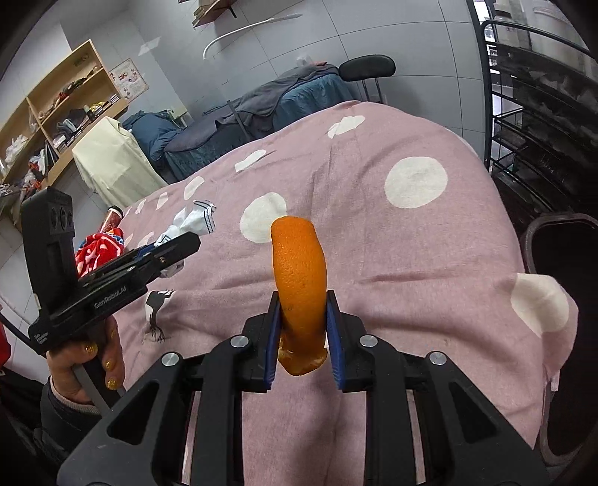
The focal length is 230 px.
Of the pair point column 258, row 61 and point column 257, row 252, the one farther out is point column 258, row 61.
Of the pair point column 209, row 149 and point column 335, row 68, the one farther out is point column 209, row 149.
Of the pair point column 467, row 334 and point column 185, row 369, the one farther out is point column 467, row 334.
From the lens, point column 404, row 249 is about 18 centimeters away.
